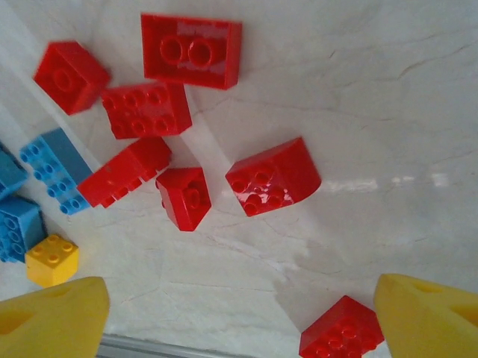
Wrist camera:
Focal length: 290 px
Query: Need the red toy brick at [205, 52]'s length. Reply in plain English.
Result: That's around 2.0 inches.
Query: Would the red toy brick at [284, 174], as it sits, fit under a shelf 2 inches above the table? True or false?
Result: true
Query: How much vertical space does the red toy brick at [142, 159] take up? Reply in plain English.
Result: I'd say 1.2 inches.
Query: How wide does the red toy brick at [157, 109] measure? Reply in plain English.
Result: Something like 1.2 inches.
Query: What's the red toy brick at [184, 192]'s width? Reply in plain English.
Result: 1.3 inches, roughly.
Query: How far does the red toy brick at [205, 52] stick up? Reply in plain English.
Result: It's 0.9 inches tall.
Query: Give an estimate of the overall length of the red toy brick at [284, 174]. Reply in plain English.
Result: Around 2.0 inches long.
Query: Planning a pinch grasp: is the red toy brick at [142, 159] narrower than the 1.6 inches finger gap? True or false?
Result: true
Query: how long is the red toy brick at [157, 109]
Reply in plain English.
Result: Probably 2.0 inches.
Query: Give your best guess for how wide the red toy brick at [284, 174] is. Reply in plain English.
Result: 1.3 inches
